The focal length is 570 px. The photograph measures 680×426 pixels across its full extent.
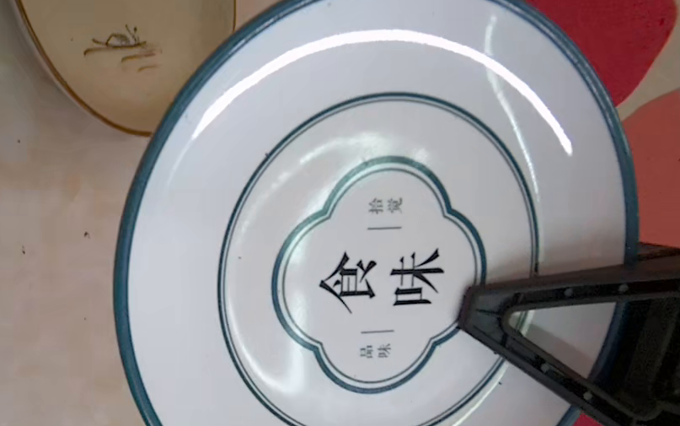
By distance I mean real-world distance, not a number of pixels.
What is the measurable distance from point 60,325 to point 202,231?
0.639 feet

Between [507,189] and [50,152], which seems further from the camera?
[50,152]

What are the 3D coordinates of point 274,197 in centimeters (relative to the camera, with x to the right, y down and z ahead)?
(-2.3, -0.4, 19.0)

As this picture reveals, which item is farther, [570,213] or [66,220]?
[66,220]

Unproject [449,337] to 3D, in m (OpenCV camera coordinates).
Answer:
(0.038, 0.044, 0.224)

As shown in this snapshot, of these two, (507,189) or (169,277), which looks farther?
(507,189)

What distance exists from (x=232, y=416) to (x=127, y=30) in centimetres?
27.5

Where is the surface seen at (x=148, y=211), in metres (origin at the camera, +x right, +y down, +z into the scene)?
(-0.057, -0.001, 0.164)

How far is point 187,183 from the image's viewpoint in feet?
0.56

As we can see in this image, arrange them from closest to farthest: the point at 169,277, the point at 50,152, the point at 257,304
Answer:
the point at 169,277
the point at 257,304
the point at 50,152

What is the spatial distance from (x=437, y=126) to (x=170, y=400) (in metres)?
0.12

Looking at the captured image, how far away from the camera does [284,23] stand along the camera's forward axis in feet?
0.58

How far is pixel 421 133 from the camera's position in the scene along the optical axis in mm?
210

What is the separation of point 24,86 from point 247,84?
0.651ft

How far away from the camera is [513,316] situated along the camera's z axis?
22.5cm

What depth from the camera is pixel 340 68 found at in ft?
0.62

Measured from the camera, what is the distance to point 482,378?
0.756 ft

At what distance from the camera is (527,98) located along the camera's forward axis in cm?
22.0

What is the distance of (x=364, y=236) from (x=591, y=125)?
0.09m

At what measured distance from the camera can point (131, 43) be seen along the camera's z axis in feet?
1.22

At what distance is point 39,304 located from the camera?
0.989 feet

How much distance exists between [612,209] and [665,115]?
1.207ft

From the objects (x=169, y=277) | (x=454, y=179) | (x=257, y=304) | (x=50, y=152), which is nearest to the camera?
(x=169, y=277)
